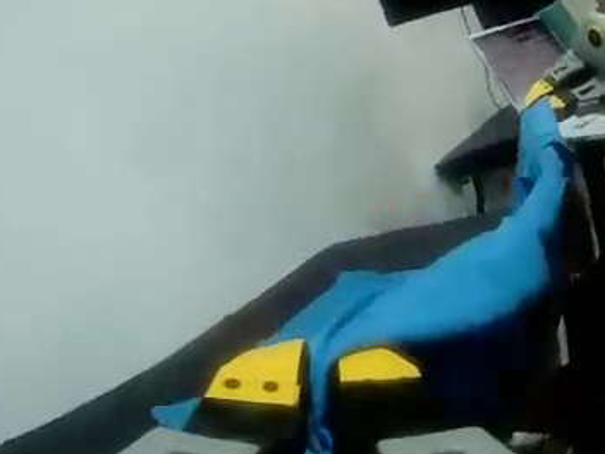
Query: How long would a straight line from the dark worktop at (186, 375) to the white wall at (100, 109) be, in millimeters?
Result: 612 mm
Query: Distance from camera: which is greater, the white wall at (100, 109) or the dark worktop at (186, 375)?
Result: the white wall
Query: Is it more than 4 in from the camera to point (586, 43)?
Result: yes
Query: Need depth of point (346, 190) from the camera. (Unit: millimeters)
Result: 1140 mm
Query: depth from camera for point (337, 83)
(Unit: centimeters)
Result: 118.3 cm
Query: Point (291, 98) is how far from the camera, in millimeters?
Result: 1059 mm
